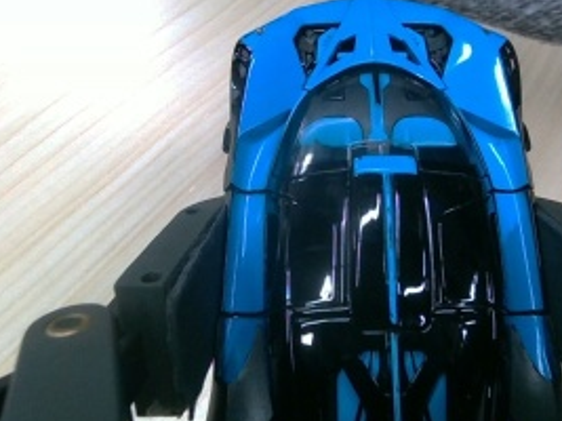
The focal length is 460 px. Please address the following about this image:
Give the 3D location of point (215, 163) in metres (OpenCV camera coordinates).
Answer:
(-0.027, -0.020, 0.199)

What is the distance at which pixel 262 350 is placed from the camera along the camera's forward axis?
0.074 meters

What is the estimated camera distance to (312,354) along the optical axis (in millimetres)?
67

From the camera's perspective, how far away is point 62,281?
182 millimetres

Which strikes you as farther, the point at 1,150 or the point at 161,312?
the point at 1,150

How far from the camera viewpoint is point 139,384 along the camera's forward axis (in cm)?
6.7

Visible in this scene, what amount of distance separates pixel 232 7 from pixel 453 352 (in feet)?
0.735

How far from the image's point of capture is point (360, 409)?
64 millimetres

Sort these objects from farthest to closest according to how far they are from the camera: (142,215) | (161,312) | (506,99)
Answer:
1. (142,215)
2. (506,99)
3. (161,312)

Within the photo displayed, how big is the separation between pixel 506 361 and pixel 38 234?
0.590ft

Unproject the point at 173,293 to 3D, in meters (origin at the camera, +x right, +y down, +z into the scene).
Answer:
(-0.015, 0.012, 0.066)

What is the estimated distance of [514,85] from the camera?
8.7 cm

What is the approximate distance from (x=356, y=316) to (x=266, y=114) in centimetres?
4.4

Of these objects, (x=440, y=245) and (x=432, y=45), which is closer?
(x=440, y=245)

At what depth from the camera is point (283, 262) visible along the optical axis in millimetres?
74

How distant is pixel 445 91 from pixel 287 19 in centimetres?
3.8

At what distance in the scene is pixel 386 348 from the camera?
6.4 centimetres

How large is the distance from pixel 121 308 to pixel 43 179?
0.159 metres

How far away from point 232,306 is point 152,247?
16mm

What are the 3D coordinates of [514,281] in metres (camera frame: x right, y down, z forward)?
(0.040, 0.012, 0.074)

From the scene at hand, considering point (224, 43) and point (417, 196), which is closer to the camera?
point (417, 196)

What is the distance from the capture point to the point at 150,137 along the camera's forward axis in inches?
8.19

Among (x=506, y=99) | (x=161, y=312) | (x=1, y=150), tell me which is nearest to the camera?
(x=161, y=312)
